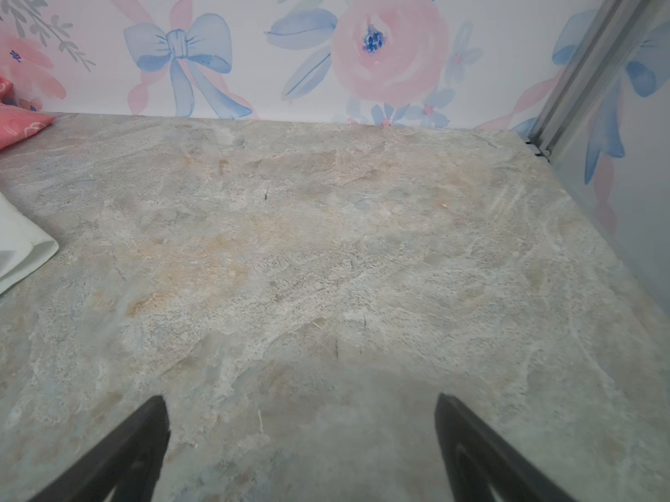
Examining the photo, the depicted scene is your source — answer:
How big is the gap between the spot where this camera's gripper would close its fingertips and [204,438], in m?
0.09

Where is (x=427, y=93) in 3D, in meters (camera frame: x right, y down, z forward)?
(0.122, -0.202, 0.401)

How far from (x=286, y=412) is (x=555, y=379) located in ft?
0.54

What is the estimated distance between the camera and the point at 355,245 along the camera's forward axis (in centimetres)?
24.6

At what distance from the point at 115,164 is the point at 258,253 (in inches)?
8.63

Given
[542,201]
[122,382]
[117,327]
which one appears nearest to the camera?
[122,382]

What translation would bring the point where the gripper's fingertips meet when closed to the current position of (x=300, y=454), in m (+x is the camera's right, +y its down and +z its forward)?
(-0.007, 0.051, 0.054)

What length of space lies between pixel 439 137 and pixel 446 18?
122 millimetres

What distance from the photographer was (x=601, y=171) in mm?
371

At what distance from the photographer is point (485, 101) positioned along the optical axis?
41.1cm

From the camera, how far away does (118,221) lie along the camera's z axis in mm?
240

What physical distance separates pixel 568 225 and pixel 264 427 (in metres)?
0.30

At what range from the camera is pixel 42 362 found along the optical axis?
0.520 ft

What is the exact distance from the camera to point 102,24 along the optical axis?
1.074ft

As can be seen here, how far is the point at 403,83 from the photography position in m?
0.39

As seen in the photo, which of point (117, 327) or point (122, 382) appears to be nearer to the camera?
point (122, 382)

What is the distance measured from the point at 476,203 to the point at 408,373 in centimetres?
18.7

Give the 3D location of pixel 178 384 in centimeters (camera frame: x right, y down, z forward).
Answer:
(-9.6, 7.6, 16.1)

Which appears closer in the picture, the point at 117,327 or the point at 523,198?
the point at 117,327

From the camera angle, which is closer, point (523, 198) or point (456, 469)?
point (456, 469)

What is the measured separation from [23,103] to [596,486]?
2.389 ft

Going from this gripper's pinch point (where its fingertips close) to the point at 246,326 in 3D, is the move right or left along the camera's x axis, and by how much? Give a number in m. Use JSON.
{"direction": "left", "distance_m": 0.050}

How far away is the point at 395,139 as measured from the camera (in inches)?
14.56

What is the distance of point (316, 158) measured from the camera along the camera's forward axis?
12.95 inches

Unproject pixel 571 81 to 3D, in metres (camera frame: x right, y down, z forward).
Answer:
(0.283, -0.192, 0.378)

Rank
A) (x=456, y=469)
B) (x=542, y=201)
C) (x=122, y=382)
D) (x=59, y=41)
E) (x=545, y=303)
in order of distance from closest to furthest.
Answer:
(x=456, y=469), (x=122, y=382), (x=545, y=303), (x=542, y=201), (x=59, y=41)

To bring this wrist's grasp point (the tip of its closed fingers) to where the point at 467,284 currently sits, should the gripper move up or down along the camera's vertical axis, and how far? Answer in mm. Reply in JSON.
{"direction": "up", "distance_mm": 26}
